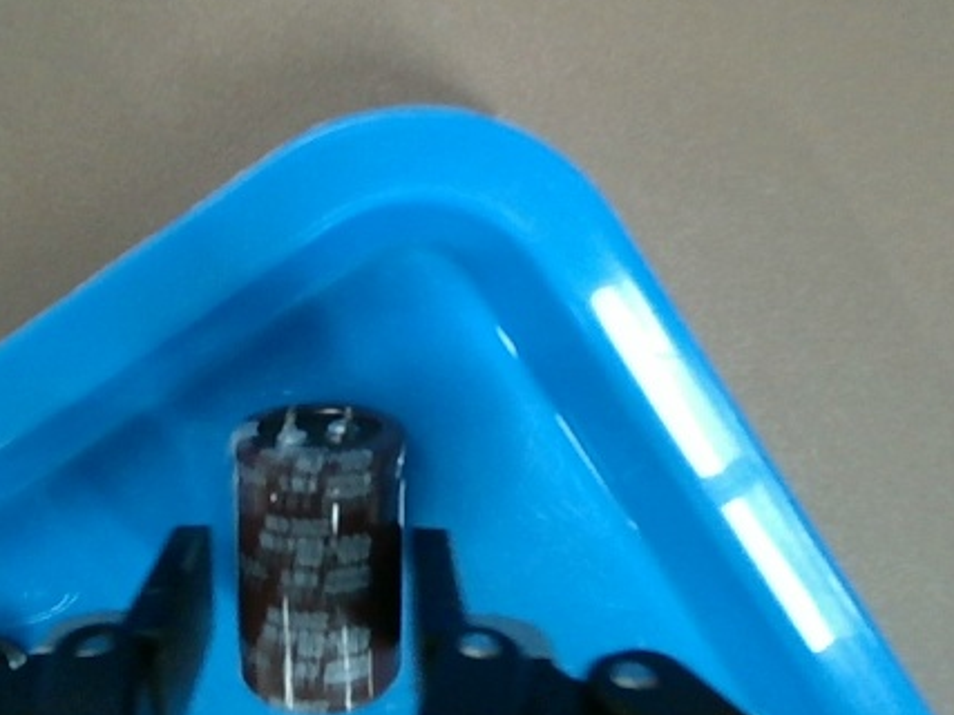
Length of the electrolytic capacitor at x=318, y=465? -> 4.6 cm
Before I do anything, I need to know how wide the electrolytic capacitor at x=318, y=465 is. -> 2.4 cm
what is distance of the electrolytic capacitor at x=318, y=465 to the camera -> 12.3 cm
